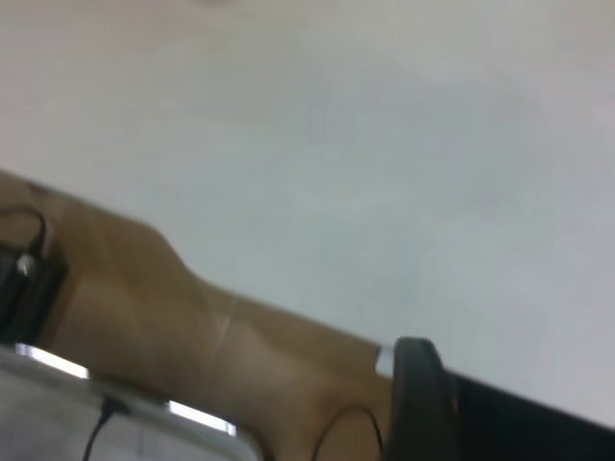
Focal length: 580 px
Find how much deeper point (100, 277) is than point (82, 147) in this image. (Unit: centimetres) Leave out the unit. Answer: 67.5
I want to know how far point (98, 333) is from the camera. (Unit: centimetres) Leave out the unit. Answer: 106.8
From the camera, how far is point (366, 318), in centimetres? Leave out the unit. Answer: 39.0
What's the distance from my viewpoint to point (335, 27), in centimetres? Leave out the unit. Answer: 43.1
Point (98, 333) from point (246, 64), distance, in centimetres? Leave out the unit. Answer: 78.4
From where this photo was taken, how far away is point (277, 236), in centimetres? Leave out the unit. Answer: 40.0
Work out how far point (246, 64) is from the camera's viewpoint. (Unit: centimetres) Leave out the unit. Answer: 42.4
I'm wondering how far point (277, 236) is from point (100, 277). (Unit: centimetres) Leave out the unit. Answer: 77.4
